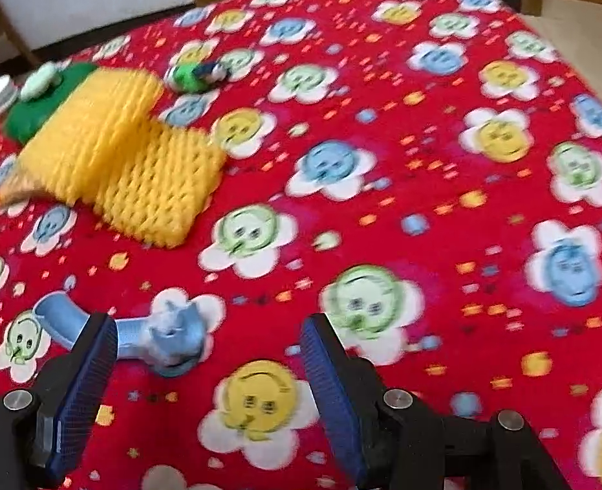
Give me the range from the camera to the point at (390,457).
7.0 centimetres or so.
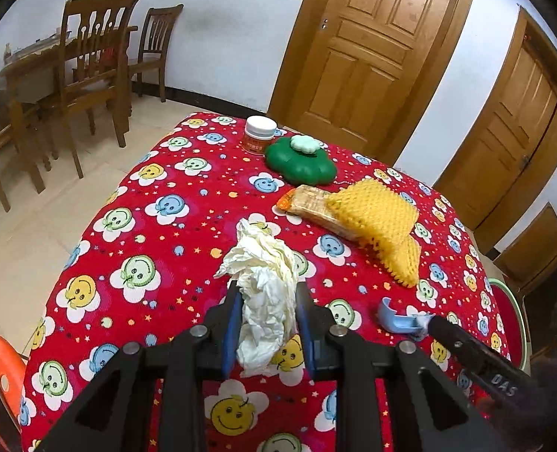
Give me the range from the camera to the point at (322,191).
24.1 centimetres or so.
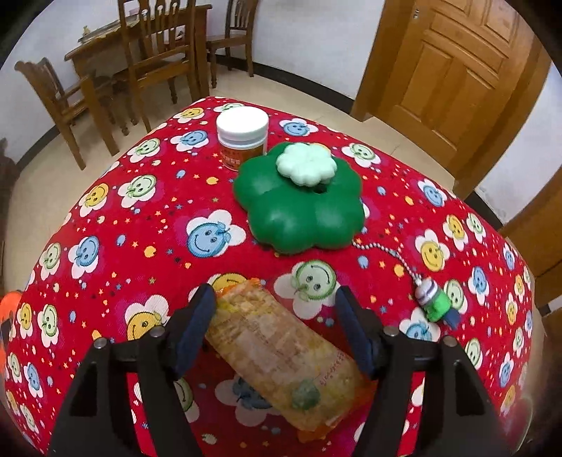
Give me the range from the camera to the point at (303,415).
6.9 centimetres or so.
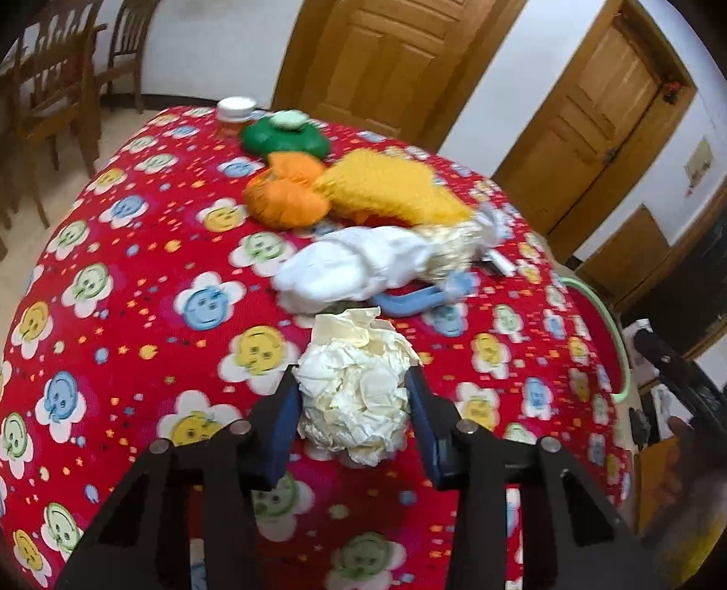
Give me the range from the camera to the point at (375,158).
22.1 centimetres or so.
